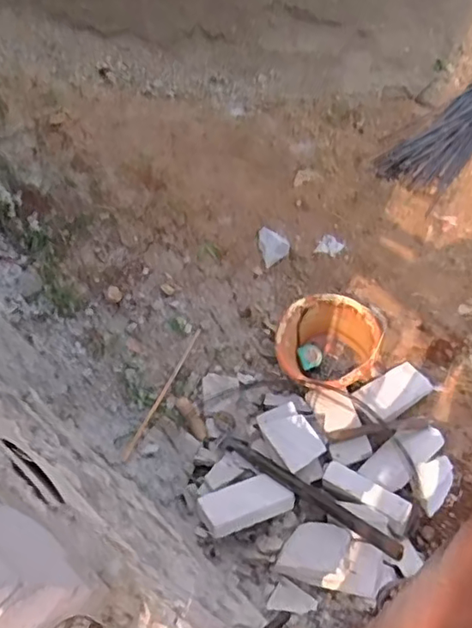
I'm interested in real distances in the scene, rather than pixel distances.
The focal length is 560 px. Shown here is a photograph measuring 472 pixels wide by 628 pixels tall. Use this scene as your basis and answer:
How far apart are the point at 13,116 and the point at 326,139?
1.131m

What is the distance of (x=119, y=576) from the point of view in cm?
61.5

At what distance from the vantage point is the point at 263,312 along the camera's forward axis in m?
1.638

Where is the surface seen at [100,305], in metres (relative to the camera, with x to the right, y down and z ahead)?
(-0.406, -0.026, 1.719)

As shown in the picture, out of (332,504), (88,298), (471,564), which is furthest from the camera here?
(88,298)

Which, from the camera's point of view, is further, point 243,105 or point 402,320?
point 243,105

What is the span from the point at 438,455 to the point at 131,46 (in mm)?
1875

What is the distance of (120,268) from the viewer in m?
1.755

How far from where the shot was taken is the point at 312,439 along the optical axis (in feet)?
4.253

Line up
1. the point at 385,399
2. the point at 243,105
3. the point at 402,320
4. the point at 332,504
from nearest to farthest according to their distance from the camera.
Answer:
1. the point at 332,504
2. the point at 385,399
3. the point at 402,320
4. the point at 243,105

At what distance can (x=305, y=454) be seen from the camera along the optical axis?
1.287 metres

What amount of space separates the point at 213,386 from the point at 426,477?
0.582m

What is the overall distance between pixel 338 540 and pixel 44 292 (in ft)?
3.690

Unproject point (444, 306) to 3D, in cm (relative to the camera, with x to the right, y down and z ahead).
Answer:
(59.3, -2.1, 156.0)

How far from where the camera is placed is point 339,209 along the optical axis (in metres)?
1.737

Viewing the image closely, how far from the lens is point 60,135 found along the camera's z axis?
1.938 meters

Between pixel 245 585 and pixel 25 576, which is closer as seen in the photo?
pixel 25 576

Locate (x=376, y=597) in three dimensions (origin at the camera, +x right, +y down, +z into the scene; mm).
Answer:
(295, 593, 1178)

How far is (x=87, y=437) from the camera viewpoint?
1.468 metres

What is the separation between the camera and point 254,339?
1.617 meters

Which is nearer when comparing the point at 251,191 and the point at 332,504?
the point at 332,504

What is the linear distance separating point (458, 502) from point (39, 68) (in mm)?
2097

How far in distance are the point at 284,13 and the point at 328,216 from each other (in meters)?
0.897
